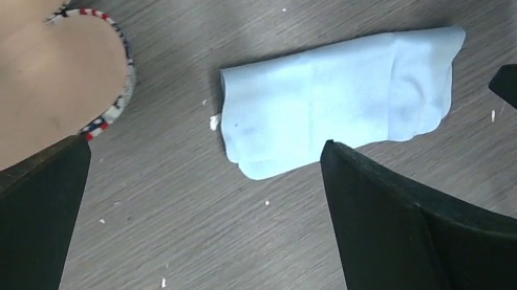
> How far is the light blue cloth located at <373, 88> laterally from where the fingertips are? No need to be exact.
Compared with the fingertips, the light blue cloth located at <373, 88> sits off to the side by 4 in to the right.
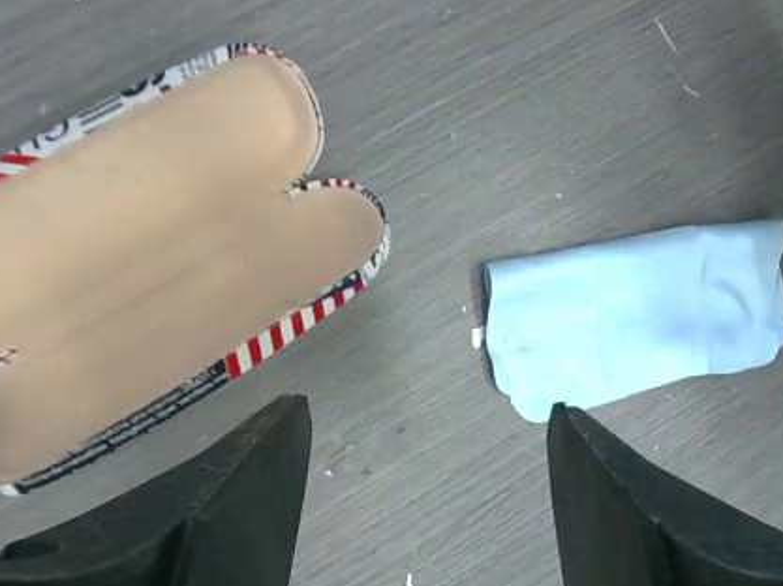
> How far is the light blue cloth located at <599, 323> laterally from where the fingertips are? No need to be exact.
Compared with the fingertips, the light blue cloth located at <599, 323> sits off to the side by 3 in to the right.
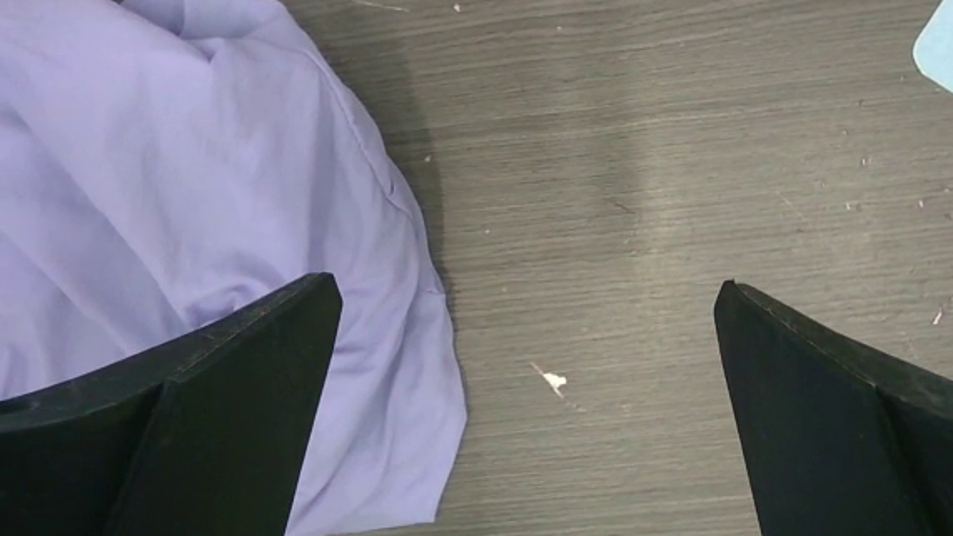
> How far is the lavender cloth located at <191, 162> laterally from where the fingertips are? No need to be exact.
Compared with the fingertips, the lavender cloth located at <191, 162> sits off to the side by 5 in to the left.
